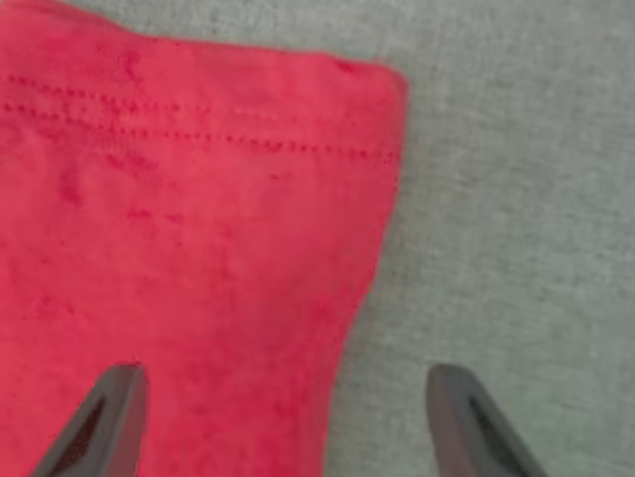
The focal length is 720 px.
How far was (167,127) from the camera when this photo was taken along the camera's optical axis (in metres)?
0.150

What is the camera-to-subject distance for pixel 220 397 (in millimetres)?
143

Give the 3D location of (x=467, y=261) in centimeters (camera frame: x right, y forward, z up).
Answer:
(3.1, 15.0, -0.5)

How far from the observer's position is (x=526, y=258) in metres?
0.150

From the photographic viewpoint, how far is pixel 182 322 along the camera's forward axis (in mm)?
144

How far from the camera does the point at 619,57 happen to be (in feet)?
0.512

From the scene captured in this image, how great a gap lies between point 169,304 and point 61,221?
2.9 centimetres

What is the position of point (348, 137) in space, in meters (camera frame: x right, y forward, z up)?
(0.006, 0.149, 0.020)

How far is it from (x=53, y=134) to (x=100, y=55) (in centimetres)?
1.9

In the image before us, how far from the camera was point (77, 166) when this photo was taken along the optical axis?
0.149m

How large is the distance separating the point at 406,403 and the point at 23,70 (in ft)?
0.343

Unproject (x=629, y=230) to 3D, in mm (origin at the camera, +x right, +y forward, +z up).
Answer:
(64, 150, 1)

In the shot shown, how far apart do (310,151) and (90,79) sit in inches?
1.91

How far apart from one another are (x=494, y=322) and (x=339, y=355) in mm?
33

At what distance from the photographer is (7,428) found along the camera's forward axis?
140mm

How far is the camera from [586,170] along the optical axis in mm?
152

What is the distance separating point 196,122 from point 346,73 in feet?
0.106

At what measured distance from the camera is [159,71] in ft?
0.495
